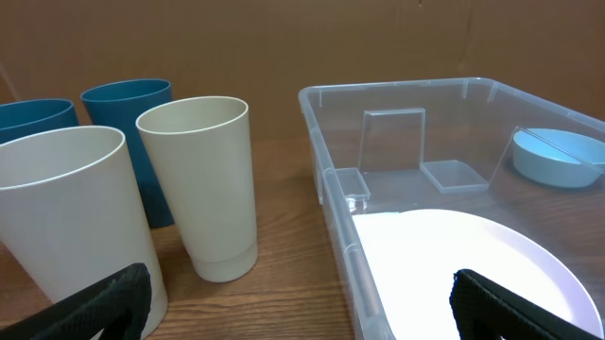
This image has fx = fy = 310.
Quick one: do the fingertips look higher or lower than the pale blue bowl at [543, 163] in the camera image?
Lower
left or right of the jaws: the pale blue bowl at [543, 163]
Right
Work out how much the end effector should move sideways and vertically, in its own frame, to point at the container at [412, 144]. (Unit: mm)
Right: 166 millimetres / down: 99 millimetres
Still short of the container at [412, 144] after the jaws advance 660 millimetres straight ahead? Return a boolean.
False
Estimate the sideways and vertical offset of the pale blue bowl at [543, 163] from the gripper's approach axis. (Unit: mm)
Right: 287 millimetres / down: 80 millimetres
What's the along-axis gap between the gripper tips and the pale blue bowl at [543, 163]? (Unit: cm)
~26.1 centimetres
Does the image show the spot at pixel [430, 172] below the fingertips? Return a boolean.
False
